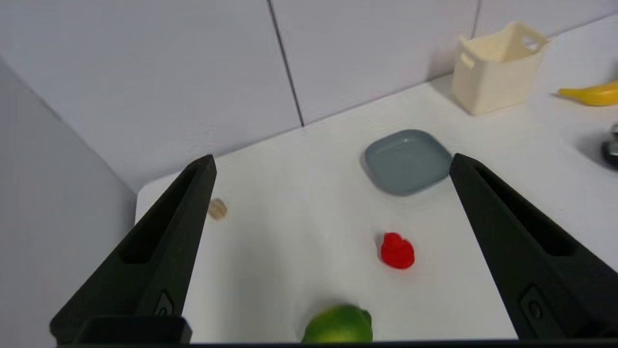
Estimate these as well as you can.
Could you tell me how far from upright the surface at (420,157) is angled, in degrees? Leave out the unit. 88
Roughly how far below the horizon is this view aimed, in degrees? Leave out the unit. 47
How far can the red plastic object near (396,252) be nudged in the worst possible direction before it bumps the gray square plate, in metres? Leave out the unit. 0.097
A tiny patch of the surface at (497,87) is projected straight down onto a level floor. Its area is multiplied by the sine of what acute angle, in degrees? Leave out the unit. 1
